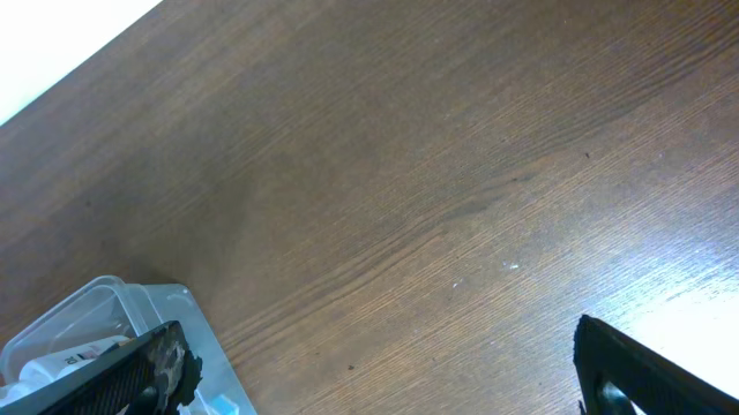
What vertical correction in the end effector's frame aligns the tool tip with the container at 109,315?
16.2 cm down
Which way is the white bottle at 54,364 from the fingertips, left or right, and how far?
26.9 cm to the left
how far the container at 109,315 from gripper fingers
34.7 cm
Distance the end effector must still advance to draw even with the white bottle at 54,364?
16.0 cm
